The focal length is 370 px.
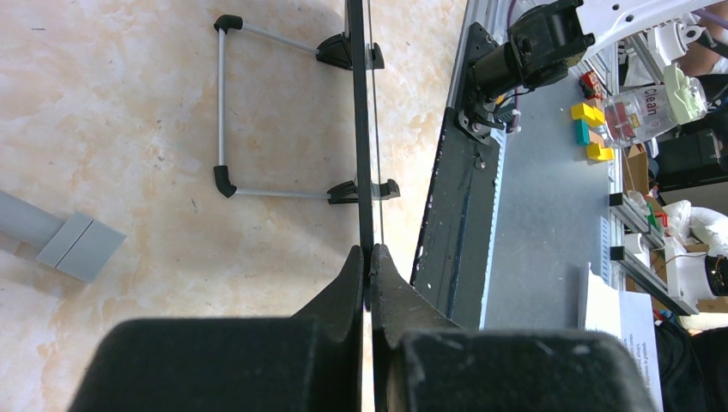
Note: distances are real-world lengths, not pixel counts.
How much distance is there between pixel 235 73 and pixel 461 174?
0.301 meters

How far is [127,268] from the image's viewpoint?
0.245 meters

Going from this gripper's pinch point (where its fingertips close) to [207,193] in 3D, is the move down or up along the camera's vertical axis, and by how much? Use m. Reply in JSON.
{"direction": "up", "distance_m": 0.029}

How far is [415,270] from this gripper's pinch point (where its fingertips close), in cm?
27.2

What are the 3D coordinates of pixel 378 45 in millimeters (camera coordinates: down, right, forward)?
(-182, 9, 417)

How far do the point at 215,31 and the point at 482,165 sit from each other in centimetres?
36.9

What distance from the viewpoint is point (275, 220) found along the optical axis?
1.037 ft

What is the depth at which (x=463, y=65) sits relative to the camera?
1.751ft

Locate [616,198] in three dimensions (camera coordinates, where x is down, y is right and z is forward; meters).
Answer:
(-0.016, 0.537, 0.800)

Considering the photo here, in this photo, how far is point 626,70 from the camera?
1046 mm

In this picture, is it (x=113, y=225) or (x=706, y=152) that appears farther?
(x=706, y=152)

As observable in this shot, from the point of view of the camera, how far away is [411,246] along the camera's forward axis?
413mm

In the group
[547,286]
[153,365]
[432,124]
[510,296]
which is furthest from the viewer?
[547,286]

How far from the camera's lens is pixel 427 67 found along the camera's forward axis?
492 mm

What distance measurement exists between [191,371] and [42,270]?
0.261m

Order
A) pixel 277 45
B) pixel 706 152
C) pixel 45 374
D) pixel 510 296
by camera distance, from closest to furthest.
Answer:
pixel 45 374 → pixel 277 45 → pixel 510 296 → pixel 706 152

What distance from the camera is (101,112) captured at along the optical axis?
25.1cm

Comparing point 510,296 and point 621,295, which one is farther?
point 621,295

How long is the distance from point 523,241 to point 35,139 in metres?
0.555

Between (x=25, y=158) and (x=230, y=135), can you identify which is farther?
(x=230, y=135)

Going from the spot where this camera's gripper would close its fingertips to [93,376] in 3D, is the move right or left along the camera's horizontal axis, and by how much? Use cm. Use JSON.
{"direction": "left", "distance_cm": 2.4}

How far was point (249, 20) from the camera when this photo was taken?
33.5 cm

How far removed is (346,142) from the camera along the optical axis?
380 mm

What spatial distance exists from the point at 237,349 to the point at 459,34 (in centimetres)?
60.7

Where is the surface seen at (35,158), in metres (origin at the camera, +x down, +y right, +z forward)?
(-0.029, -0.206, 0.226)

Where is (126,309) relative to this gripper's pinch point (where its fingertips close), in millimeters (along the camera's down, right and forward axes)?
(48, -160, 91)

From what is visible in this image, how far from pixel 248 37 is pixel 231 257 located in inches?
7.73
